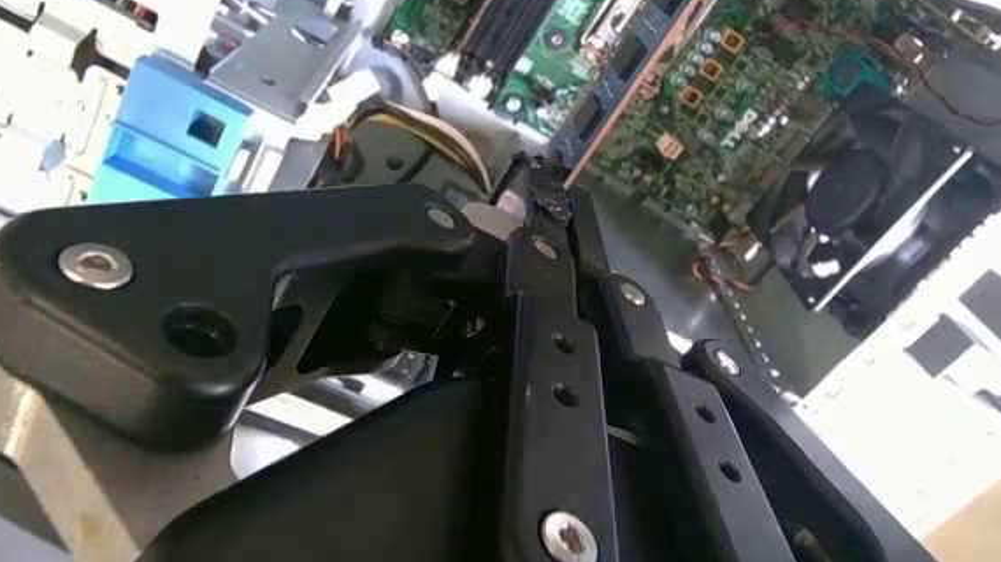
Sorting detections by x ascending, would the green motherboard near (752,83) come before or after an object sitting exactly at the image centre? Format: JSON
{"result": "after"}

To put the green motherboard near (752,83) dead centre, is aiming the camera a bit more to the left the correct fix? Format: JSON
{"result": "no"}

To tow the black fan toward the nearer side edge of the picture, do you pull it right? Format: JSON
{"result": "yes"}

